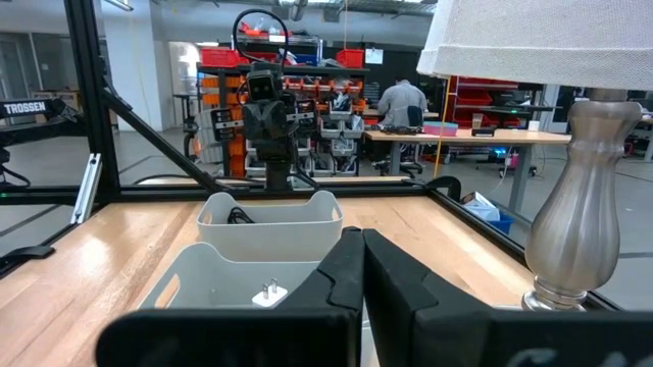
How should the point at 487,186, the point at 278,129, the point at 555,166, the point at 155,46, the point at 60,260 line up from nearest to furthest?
1. the point at 60,260
2. the point at 278,129
3. the point at 487,186
4. the point at 555,166
5. the point at 155,46

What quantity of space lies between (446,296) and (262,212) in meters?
0.505

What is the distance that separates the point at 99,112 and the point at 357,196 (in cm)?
57.4

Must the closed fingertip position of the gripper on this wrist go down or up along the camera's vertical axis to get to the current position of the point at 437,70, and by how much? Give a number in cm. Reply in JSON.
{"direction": "up", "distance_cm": 8.7}

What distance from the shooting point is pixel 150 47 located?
14.444ft

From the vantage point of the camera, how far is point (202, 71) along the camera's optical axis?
2.633 meters

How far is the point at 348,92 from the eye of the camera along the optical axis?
2.394 meters

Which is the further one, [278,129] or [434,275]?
[278,129]

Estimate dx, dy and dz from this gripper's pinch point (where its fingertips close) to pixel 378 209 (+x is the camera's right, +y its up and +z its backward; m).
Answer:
(0.098, -0.034, -0.604)

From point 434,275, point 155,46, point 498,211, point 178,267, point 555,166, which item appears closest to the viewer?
point 434,275

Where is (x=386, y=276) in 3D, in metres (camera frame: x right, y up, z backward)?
(0.013, -0.020, -0.074)

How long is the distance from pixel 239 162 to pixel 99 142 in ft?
6.056

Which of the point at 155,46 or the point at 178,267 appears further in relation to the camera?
the point at 155,46

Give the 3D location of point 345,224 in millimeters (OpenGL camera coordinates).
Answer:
(33, -75, -630)

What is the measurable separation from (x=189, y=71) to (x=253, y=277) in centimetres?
487.6

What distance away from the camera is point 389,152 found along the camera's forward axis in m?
2.658

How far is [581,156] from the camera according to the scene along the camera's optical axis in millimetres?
230

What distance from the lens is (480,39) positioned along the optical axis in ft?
0.557

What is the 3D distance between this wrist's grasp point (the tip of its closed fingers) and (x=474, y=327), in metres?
0.071

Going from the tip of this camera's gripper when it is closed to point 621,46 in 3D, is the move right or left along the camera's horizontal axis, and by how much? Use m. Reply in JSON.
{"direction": "right", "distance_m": 0.104}

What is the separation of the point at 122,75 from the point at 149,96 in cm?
41.2

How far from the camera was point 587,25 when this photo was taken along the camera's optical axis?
0.134 m

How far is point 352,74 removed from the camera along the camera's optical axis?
2.444 meters

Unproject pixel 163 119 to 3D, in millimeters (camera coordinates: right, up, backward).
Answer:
(-2300, 919, -4586)

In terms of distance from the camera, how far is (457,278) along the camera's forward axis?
45.7 centimetres

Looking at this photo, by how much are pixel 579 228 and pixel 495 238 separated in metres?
0.364
